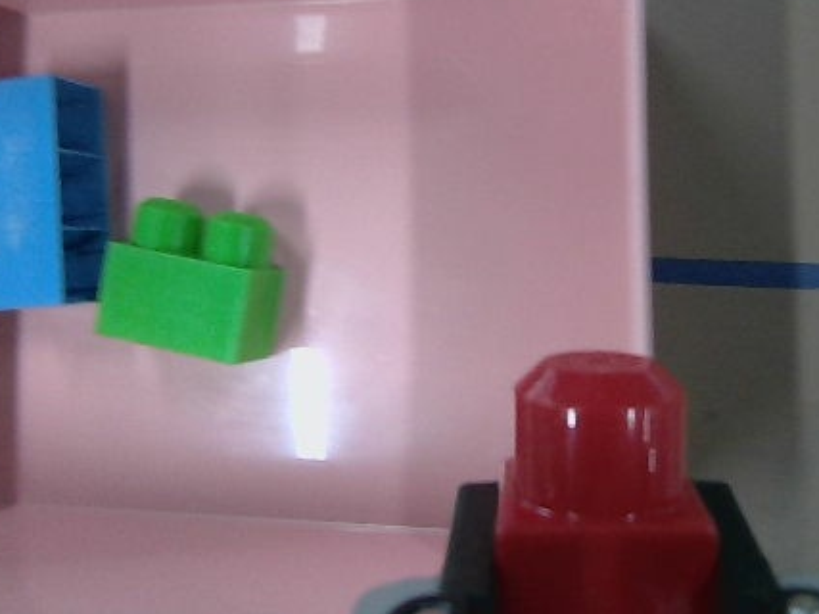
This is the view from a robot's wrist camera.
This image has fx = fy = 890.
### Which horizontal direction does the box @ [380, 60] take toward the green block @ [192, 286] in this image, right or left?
left

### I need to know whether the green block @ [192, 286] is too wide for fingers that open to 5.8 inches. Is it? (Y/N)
N

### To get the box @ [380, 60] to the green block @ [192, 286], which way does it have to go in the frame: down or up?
down

